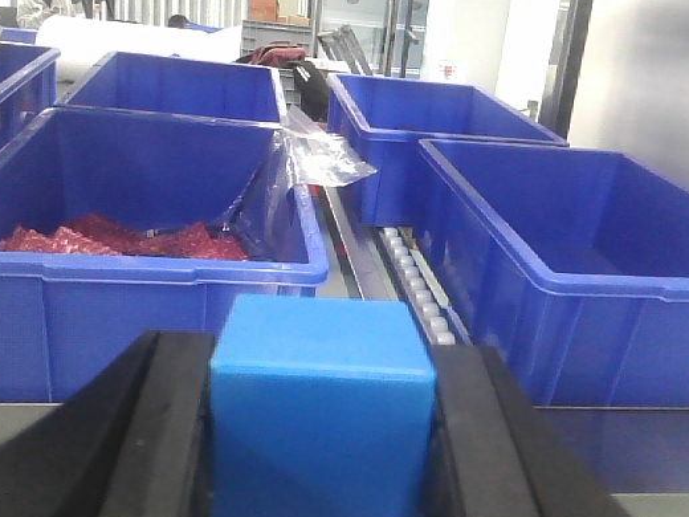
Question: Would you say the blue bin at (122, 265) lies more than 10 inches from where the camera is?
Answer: Yes

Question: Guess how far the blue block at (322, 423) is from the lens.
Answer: ~3.9 inches

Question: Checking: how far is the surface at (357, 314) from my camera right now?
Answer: ~4.6 inches

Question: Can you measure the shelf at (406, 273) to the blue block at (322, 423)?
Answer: ~35.1 inches

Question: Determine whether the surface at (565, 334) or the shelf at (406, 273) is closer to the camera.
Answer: The surface at (565, 334)

